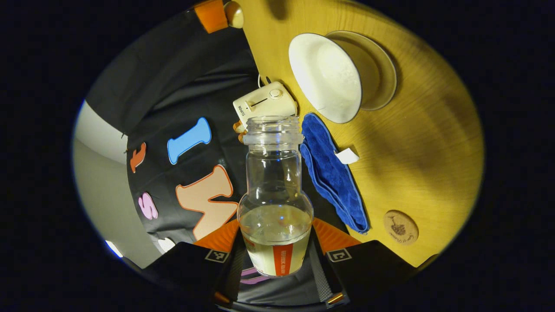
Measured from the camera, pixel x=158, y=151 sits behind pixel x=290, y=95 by 25 cm.
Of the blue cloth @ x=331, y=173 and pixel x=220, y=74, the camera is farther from pixel x=220, y=74.
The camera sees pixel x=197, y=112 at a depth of 50 cm.
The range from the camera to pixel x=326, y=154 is 30 cm.
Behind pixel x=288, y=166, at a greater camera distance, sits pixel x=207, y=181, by 42 cm.
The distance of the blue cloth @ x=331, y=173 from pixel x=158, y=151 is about 86 cm.
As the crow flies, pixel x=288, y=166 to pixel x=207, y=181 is 52 cm.
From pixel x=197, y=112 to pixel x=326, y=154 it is 54 cm.
